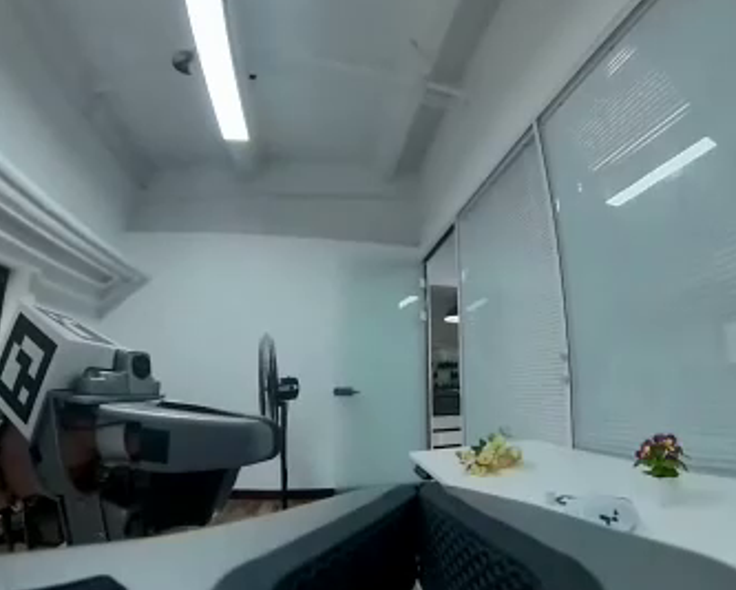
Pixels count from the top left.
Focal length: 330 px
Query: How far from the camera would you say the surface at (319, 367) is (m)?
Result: It's roughly 3.03 m from the lens.
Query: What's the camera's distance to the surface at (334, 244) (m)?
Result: Depth: 3.39 m.
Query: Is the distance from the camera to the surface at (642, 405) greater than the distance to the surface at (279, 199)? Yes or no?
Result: no
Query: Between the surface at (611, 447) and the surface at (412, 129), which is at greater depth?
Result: The surface at (412, 129).
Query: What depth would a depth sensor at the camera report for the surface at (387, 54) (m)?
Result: Its depth is about 2.32 m.
